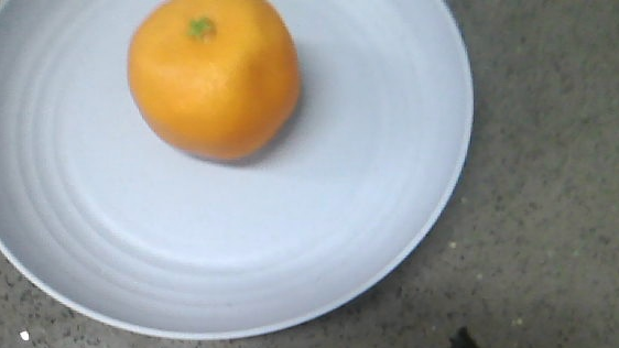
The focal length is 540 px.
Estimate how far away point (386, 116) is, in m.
0.259
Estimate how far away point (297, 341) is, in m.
0.240
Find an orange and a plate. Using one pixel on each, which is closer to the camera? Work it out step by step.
Orange: pixel (215, 83), depth: about 20.7 cm
Plate: pixel (159, 241), depth: about 25.0 cm
Compare the depths: 20.7 < 25.0
Answer: orange
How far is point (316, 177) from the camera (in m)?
0.255
